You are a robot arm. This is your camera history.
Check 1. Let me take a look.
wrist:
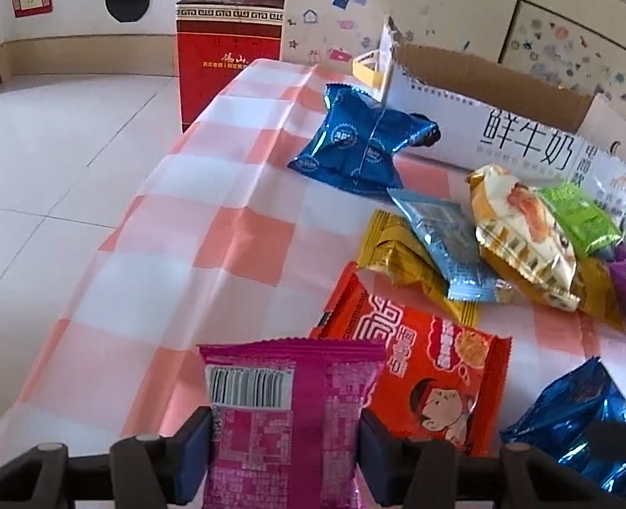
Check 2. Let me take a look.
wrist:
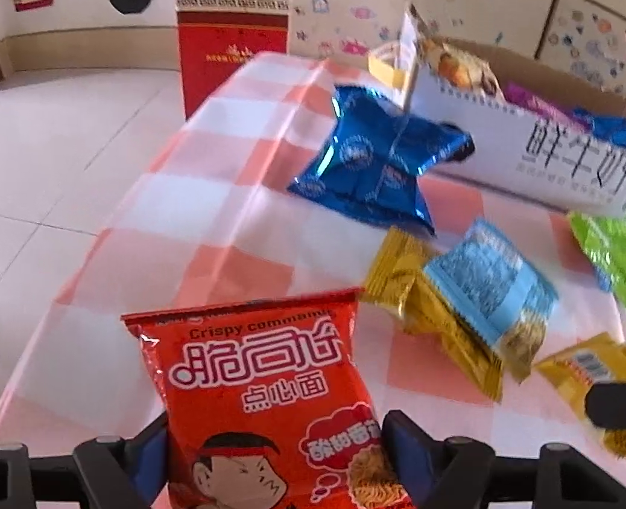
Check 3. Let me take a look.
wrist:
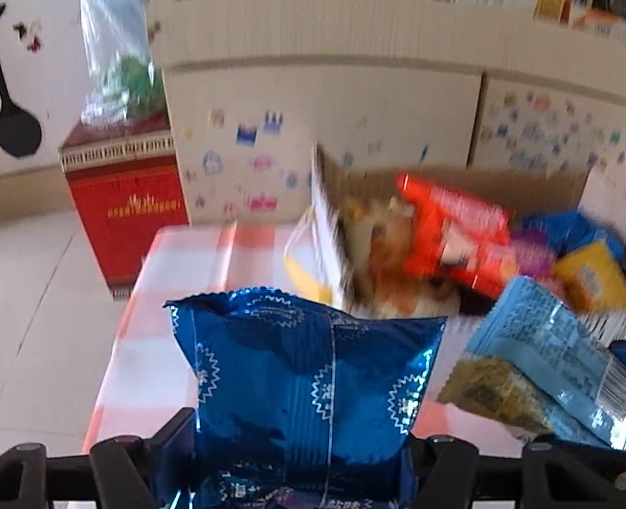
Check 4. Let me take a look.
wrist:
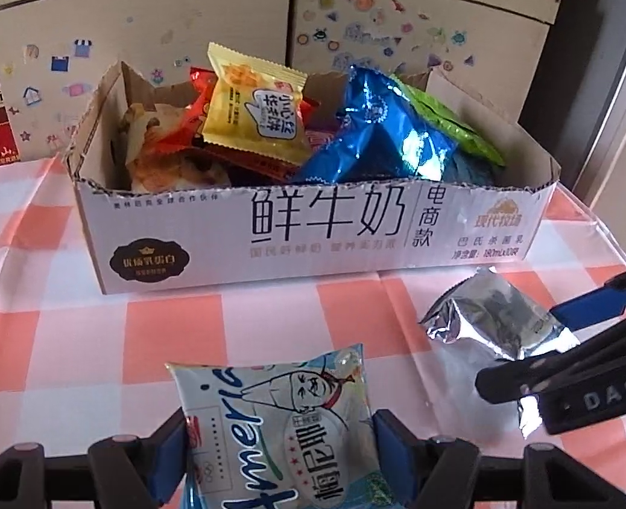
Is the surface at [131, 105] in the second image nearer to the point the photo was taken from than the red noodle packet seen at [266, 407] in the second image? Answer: no
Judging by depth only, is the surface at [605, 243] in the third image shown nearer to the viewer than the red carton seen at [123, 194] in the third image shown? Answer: yes
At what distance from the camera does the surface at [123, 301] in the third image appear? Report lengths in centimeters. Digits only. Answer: 71.8
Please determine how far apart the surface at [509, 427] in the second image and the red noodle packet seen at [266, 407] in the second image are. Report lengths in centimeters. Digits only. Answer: 12.7
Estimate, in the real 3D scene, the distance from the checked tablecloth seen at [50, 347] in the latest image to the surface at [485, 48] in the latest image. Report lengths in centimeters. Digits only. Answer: 44.1
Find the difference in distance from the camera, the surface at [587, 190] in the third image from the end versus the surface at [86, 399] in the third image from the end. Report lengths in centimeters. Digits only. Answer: 10.7
